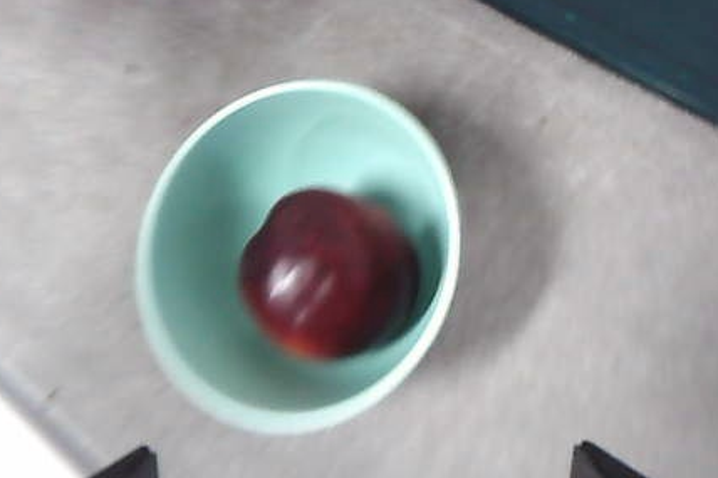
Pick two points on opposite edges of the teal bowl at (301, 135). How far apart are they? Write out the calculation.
True span: about 12.6 cm
Opposite edges: (297, 81), (297, 431)
Apparent span = 431 - 81 = 350 px
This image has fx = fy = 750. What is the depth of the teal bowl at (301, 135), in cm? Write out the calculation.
Distance from the camera = focal length * true span / apparent span = 750 * 12.6 / 350 = 27.0 cm
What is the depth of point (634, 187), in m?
0.281
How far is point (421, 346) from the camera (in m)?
0.243
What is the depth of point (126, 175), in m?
0.356
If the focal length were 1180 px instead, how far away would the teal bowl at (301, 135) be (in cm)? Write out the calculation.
Distance from the camera = focal length * true span / apparent span = 1180 * 12.6 / 350 = 42.5 cm
